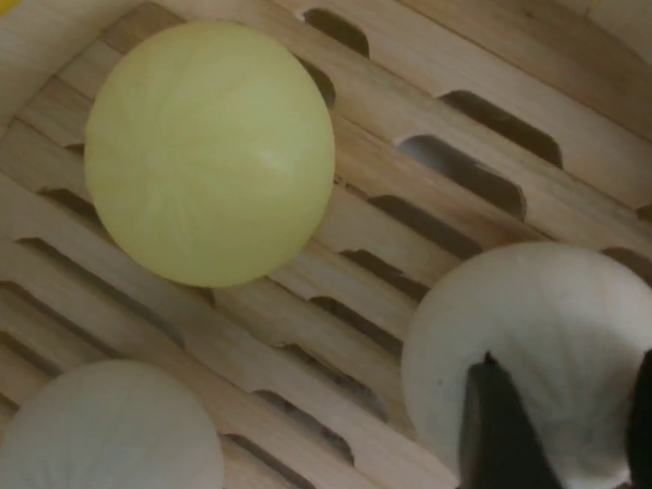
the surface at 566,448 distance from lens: 11 cm
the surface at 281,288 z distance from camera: 17 cm
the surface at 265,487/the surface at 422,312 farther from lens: the surface at 265,487
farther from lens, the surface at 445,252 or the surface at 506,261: the surface at 445,252
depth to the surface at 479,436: 9 cm
